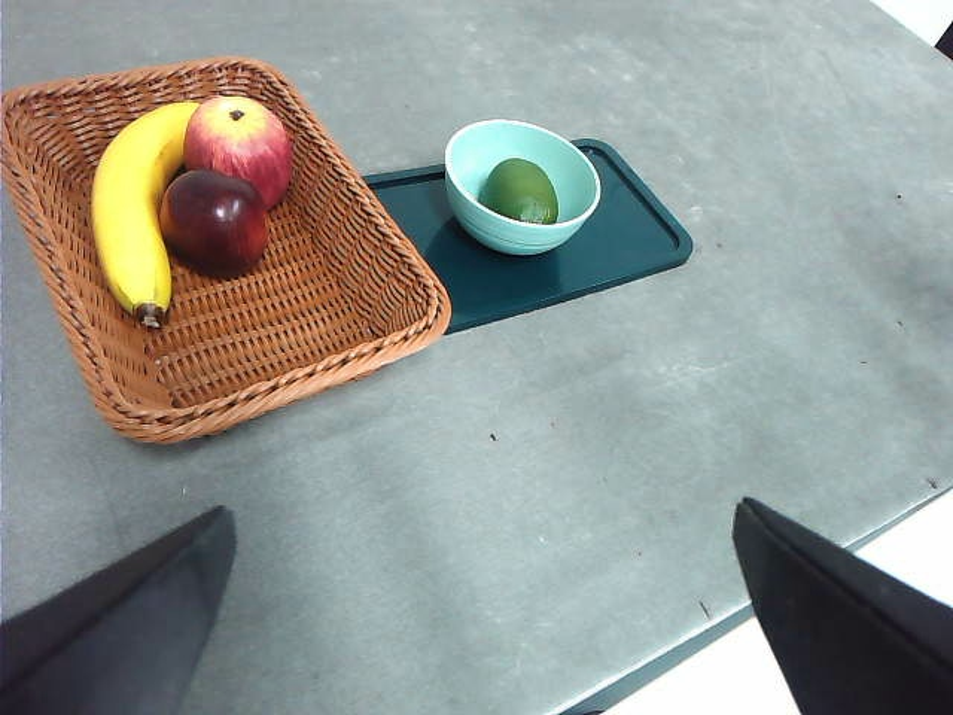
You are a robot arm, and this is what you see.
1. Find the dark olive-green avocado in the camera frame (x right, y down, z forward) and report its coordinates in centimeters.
(2.2, -12.5, 50.9)
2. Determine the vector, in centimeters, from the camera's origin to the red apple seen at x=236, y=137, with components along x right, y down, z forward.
(-16.0, -14.0, 43.1)
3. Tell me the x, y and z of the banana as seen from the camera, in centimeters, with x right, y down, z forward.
(-22.0, -12.6, 43.2)
